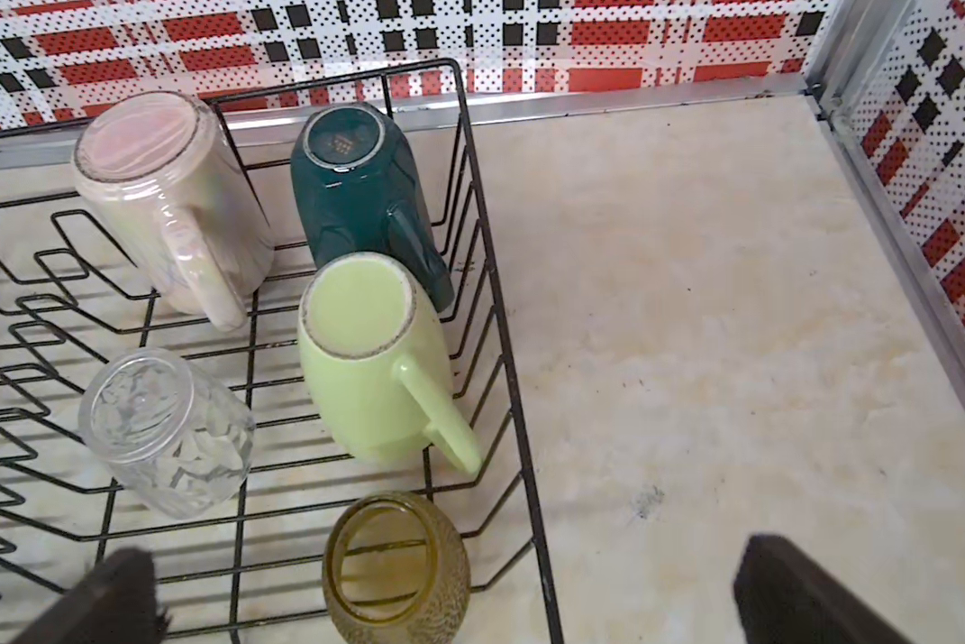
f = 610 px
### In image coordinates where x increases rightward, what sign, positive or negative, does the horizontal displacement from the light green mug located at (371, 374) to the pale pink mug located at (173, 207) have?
Negative.

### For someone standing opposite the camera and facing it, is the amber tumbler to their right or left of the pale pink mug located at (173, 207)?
Left.

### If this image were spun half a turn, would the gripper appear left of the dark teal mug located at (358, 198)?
Yes.

